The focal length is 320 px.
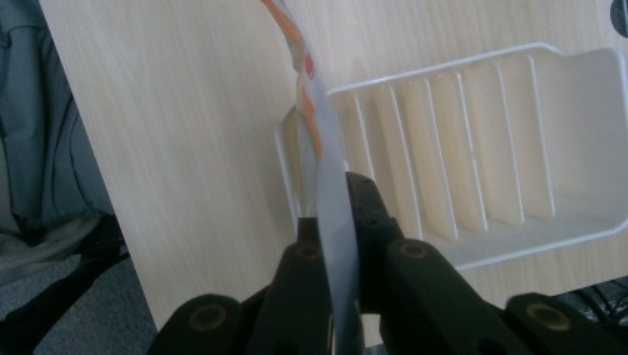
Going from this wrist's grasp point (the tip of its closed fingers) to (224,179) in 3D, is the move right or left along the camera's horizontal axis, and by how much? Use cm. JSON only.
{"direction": "left", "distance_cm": 9.1}

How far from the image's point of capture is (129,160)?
0.964ft

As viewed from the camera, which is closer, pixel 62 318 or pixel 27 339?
pixel 27 339

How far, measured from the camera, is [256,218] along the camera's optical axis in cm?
30.3

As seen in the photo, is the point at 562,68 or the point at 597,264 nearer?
the point at 562,68

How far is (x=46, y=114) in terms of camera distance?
347 millimetres

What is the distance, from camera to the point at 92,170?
356 millimetres

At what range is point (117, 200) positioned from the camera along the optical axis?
0.297 m

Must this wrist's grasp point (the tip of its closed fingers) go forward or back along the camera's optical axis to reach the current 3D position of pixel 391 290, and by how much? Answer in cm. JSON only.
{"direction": "back", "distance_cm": 4.4}

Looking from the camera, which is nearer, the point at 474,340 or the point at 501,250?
the point at 474,340

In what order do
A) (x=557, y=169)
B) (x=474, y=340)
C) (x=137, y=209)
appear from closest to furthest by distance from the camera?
1. (x=474, y=340)
2. (x=557, y=169)
3. (x=137, y=209)

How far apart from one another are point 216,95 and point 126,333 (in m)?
0.938

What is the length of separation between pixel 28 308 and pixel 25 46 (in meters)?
0.291

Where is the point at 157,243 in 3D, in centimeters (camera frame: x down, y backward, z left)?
(6.2, -30.2, 14.7)

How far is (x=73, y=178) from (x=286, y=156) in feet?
0.844

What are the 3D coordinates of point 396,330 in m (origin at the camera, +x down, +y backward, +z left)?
(0.032, -0.067, -0.017)

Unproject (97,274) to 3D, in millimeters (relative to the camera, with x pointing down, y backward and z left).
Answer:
(150, -493, 334)

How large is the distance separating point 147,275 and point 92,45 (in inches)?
8.48

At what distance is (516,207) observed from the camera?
0.250m

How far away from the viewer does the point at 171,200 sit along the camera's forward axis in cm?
29.9

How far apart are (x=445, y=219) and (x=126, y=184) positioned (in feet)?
0.943

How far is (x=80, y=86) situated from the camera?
0.938 feet

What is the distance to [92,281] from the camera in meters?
0.470

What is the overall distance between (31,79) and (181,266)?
0.246 metres

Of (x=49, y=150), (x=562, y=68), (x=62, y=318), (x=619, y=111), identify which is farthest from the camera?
(x=62, y=318)

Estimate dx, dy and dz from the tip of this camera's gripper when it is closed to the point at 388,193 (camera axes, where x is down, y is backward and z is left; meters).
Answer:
(0.008, -0.190, -0.062)

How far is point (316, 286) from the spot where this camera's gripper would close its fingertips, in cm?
5.2
